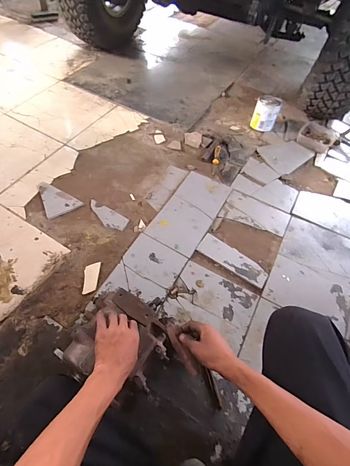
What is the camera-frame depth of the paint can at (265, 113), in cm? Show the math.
Edge pixels: (271, 95), (259, 131)
Physical span across the view: about 18.8 cm
Span in pixels = sqrt((271 - 259)^2 + (131 - 95)^2) = 38 px
Focal length: about 280 px
Distance = focal length * physical span / span in pixels = 280 * 18.8 / 38 = 138.5 cm
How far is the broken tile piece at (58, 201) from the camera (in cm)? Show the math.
Edge pixels: (46, 215), (83, 203)
Physical span across the view: about 15.3 cm
Span in pixels = sqrt((83 - 46)^2 + (215 - 203)^2) = 39 px
Distance = focal length * physical span / span in pixels = 280 * 15.3 / 39 = 109.8 cm
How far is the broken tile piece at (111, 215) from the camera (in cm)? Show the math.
Edge pixels: (90, 203), (127, 224)
Physical span across the view: about 16.2 cm
Span in pixels = sqrt((127 - 90)^2 + (224 - 203)^2) = 43 px
Distance = focal length * physical span / span in pixels = 280 * 16.2 / 43 = 105.5 cm
